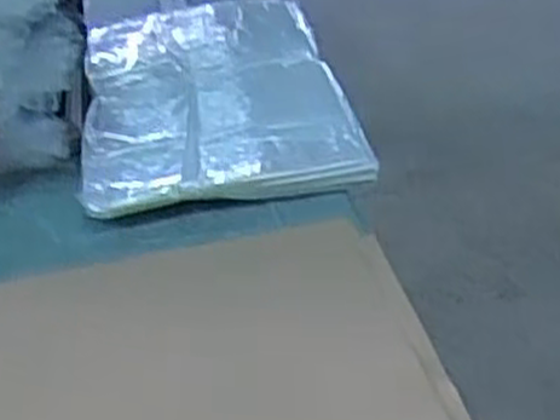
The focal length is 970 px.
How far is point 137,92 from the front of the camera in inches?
40.38

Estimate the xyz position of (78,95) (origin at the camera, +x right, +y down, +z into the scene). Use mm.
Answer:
(-194, -110, 933)

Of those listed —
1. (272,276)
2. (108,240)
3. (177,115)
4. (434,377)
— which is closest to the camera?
(434,377)

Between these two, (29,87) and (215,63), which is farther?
(215,63)

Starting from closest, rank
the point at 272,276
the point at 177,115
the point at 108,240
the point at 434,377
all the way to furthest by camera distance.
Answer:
1. the point at 434,377
2. the point at 272,276
3. the point at 108,240
4. the point at 177,115

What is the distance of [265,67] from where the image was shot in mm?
1028

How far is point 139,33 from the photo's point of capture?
45.73 inches

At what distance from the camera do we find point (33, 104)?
2.911 feet

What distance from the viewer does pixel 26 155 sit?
2.966 ft

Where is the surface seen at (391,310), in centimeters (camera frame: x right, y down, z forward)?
(7.6, 6.9, 66.6)

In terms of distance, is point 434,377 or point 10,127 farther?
point 10,127

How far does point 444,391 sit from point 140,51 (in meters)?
0.637

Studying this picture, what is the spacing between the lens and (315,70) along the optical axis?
1.012m

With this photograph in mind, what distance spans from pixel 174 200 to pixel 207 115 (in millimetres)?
139

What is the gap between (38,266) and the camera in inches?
32.17

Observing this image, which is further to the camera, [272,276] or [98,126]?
[98,126]

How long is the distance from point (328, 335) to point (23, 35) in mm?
392

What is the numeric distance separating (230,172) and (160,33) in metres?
0.377

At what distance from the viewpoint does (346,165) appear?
32.86 inches

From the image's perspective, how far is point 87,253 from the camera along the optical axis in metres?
0.811

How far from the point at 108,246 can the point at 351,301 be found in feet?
0.791

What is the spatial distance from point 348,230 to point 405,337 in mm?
117

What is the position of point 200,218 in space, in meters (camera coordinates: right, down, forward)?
(-0.068, 0.007, 0.830)
